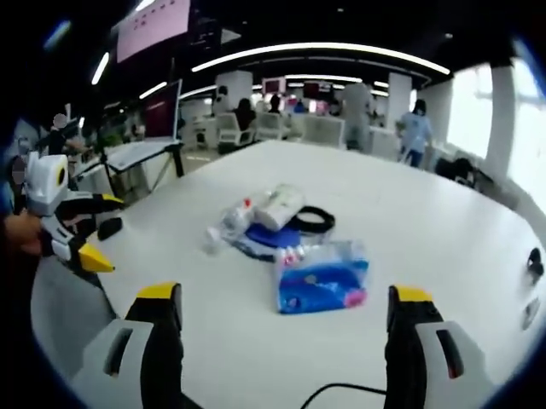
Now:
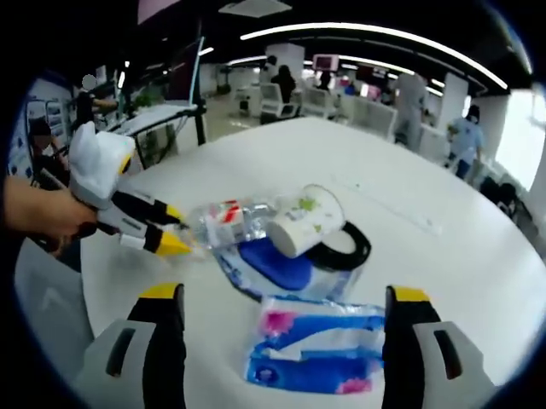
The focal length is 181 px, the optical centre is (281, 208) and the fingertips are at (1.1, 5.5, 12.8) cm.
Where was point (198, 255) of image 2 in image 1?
[219, 245]
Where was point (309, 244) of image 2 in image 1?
[285, 218]
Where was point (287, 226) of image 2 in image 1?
[266, 209]
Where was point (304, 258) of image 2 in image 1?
[290, 231]
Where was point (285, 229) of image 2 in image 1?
[265, 212]
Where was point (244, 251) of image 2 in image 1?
[249, 234]
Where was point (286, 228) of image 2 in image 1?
[266, 211]
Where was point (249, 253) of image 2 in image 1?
[253, 234]
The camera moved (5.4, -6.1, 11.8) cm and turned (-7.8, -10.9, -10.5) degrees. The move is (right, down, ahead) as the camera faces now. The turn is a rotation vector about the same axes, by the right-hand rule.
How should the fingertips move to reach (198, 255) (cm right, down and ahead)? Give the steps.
Match in image 1: (219, 245)
Lens distortion: small
Without the rotation = (219, 245) rotated by (7.8, 10.9, 10.5) degrees = (253, 211)
Parallax in x = 253 - 198 = 55 px
Pixels from centre = 253 - 281 = -28 px
Depth = (focal length * move right - pixels from centre * move ahead) / parallax = (181 * 5.4 - (-28) * 11.8) / 55 = (977.4 - (-330.4)) / 55 = 1307.8 / 55 = 23.8 cm
Right of the camera ≈ -12.0 cm
Down from the camera ≈ 6.9 cm
Offset = (right, down, depth) - fingertips = (-12.0, 6.9, 23.8) - (1.1, 5.5, 12.8) = (-13.1, 1.4, 11.0) cm
Would the fingertips close on that exact spot? no
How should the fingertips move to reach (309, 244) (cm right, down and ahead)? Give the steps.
Match in image 1: (285, 218)
Lens distortion: small
Without the rotation = (285, 218) rotated by (7.8, 10.9, 10.5) degrees = (320, 197)
Parallax in y = 197 - 244 = -47 px
Pixels from centre = 197 - 208 = -11 px
Depth = (focal length * move down - pixels from centre * move ahead) / parallax = (181 * (-6.1) - (-11) * 11.8) / (-47) = (-1104.1 - (-129.8)) / (-47) = -974.3 / (-47) = 20.7 cm
Right of the camera = (x - centre x) * depth / focal length = (309 - 281) * 20.7 / 181 = 3.2 cm
Down from the camera = (y - centre y) * depth / focal length = (244 - 208) * 20.7 / 181 = 4.1 cm
Offset = (right, down, depth) - fingertips = (3.2, 4.1, 20.7) - (1.1, 5.5, 12.8) = (2.1, -1.4, 7.9) cm
Would the fingertips close on that exact spot? no
